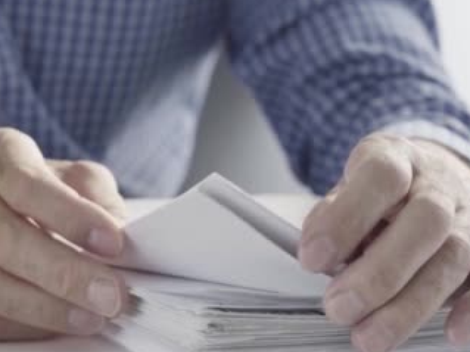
Q: Could you estimate how far the sheet of paper at (218,243) is from the camera?
Options: 55.2 inches | 32.6 inches | 93.5 inches
A: 32.6 inches
